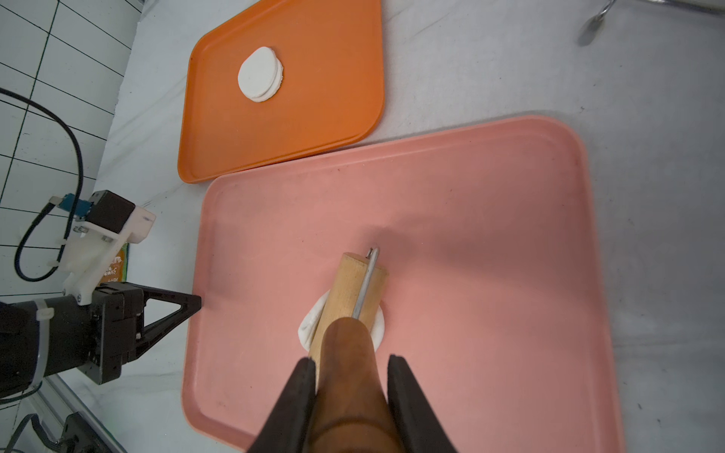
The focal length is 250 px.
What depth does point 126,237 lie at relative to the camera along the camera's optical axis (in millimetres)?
236

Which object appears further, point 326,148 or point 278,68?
point 278,68

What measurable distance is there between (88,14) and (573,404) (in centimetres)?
88.2

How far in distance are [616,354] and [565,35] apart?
21.6 cm

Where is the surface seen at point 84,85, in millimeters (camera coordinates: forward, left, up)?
(495, 528, 258)

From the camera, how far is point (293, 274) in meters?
0.261

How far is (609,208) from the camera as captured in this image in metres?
0.169

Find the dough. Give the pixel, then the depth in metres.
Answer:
(309, 319), 0.202 metres

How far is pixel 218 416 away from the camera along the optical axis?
0.896 feet

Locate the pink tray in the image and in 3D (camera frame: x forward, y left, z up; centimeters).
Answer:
[490, 235], at (19.4, -10.5, -0.6)

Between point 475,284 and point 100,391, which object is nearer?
point 475,284

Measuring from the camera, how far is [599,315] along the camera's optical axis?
16.1cm

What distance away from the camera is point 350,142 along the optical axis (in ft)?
0.829

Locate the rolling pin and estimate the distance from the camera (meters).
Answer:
(354, 290), 0.169 meters

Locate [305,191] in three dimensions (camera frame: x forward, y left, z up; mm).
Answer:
(272, 51, 35)

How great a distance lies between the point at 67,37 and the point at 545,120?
0.776 meters

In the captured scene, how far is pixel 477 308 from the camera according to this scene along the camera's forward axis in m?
0.190

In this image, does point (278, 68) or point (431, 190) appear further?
point (278, 68)

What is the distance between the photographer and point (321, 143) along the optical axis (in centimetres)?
27.3

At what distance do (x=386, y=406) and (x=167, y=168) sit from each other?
1.494 ft
